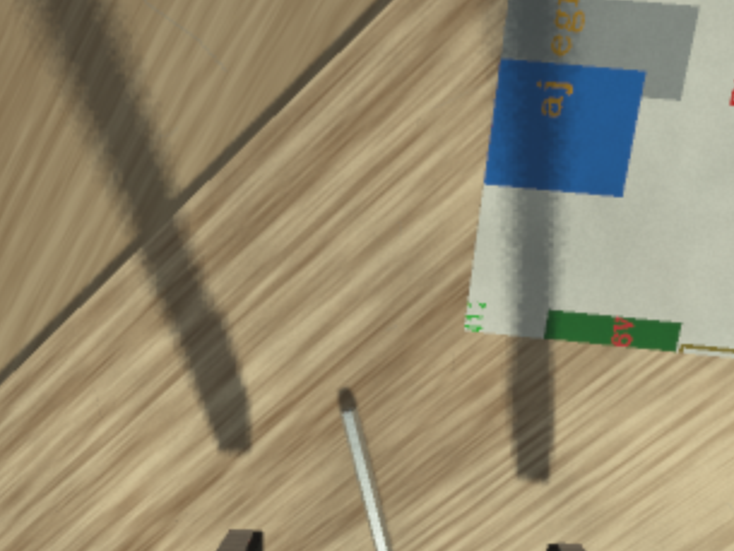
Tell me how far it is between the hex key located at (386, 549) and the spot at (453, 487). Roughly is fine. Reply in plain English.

It's about 27 mm.

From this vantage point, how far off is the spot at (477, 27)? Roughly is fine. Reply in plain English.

Approximately 157 mm.

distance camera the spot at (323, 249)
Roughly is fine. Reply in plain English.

That's 163 mm.

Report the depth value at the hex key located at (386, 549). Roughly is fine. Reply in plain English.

The hex key located at (386, 549) sits about 165 mm away.

